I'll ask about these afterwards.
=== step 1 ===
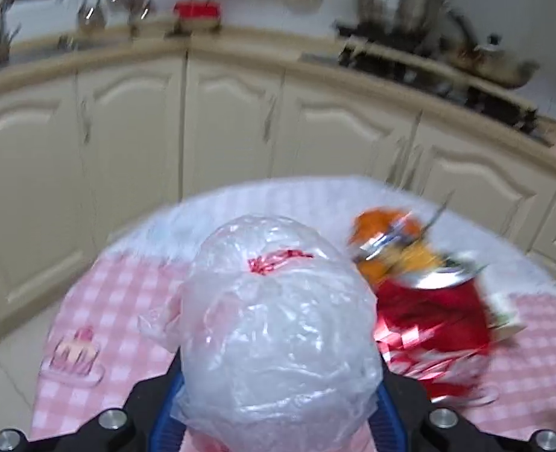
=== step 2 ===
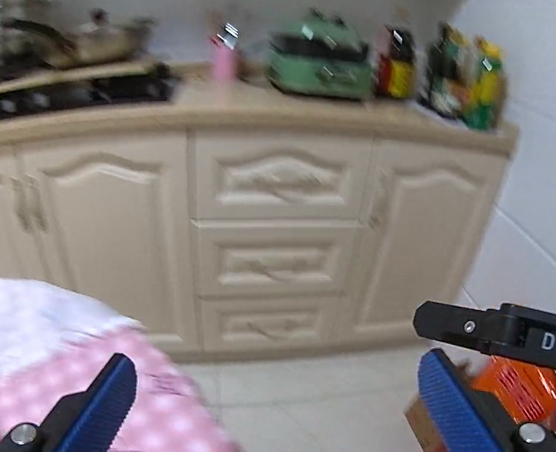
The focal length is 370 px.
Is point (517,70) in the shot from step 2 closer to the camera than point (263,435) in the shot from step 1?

no

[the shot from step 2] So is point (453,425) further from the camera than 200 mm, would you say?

no

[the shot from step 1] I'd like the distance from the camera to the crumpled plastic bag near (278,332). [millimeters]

88 mm

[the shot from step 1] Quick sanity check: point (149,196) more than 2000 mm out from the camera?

no

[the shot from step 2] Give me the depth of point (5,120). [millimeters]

670 mm

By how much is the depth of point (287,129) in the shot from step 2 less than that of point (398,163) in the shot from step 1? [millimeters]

190 mm

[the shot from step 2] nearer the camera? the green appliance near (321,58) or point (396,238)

the green appliance near (321,58)

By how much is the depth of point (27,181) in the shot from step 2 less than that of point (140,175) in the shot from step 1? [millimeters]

542 mm

